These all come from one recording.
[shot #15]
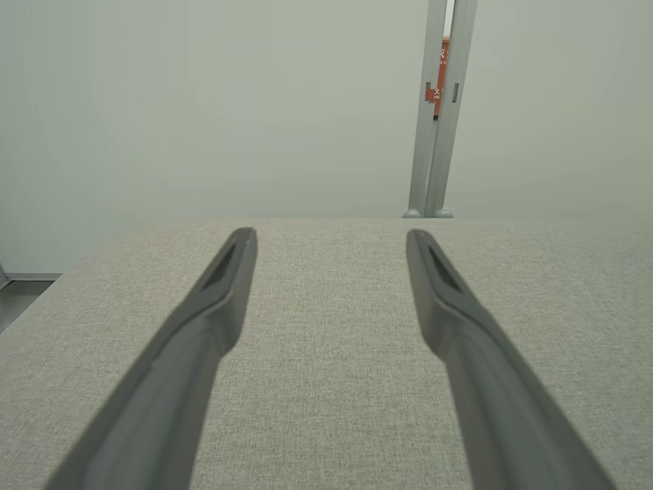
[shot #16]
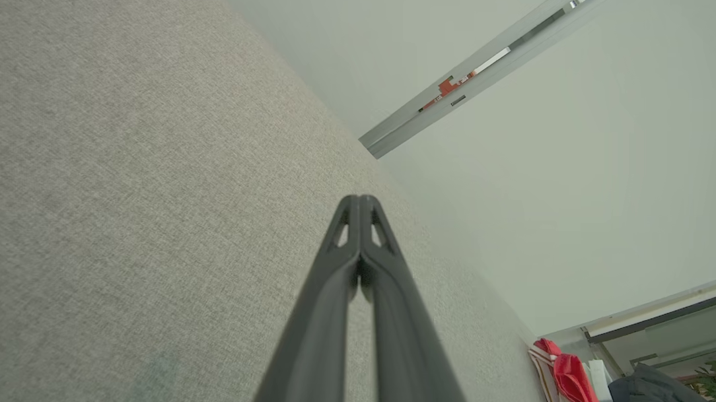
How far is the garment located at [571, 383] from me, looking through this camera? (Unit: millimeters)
512 mm.
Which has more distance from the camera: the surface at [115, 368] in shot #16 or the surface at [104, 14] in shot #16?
The surface at [104, 14] in shot #16.
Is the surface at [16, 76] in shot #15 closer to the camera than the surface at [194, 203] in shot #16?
No.
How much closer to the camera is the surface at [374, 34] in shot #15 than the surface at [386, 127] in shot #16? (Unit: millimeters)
136 mm.
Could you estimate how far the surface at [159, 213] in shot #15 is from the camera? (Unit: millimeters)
832 mm.
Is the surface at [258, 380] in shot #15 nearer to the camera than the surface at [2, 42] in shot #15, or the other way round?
The surface at [258, 380] in shot #15.
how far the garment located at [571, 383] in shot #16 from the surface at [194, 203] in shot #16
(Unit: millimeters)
611 mm.
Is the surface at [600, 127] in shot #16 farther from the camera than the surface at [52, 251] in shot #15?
No.
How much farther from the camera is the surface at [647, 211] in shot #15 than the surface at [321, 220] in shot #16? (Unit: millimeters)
531 mm.
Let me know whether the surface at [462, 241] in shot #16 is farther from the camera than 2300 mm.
No.
